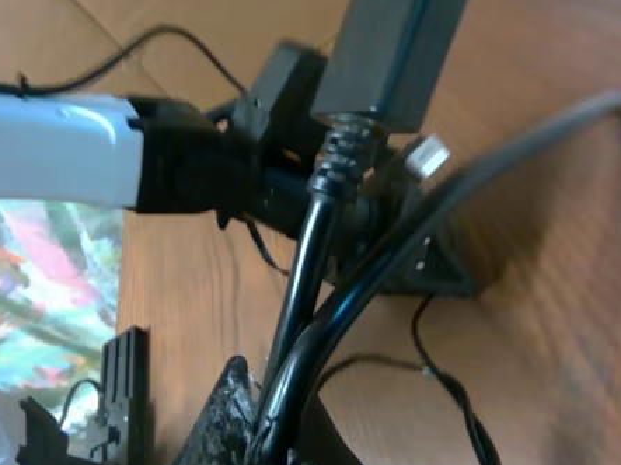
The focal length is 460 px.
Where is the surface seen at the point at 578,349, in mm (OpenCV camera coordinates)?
(177, 78, 326)

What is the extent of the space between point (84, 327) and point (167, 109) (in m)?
1.018

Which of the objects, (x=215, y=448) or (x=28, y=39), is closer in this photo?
(x=215, y=448)

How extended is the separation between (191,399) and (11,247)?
66.4 centimetres

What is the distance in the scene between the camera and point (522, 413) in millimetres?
321

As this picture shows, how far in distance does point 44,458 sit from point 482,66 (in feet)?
1.881

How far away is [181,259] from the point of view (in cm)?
62.5

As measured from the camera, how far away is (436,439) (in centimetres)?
33.8

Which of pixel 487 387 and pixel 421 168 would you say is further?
pixel 421 168

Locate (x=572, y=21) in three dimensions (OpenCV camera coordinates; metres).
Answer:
(0.261, -0.212, 0.494)

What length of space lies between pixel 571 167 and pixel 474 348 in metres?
0.173

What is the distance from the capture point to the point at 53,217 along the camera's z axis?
0.859m

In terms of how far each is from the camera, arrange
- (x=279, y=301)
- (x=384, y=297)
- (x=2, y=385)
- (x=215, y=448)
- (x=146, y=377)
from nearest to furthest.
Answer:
(x=215, y=448) → (x=384, y=297) → (x=279, y=301) → (x=146, y=377) → (x=2, y=385)

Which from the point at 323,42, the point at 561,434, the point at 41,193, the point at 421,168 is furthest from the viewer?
the point at 323,42

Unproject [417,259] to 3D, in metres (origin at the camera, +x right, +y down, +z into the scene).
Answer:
(0.076, 0.020, 0.345)

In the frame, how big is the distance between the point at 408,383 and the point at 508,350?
0.252 feet

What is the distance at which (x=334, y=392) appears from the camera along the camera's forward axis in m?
0.397

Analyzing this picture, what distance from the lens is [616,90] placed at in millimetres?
423

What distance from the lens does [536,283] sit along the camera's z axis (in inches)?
14.35

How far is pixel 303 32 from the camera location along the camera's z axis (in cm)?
73.6

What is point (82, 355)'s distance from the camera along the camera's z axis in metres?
1.177

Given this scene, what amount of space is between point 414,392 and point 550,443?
0.093 m
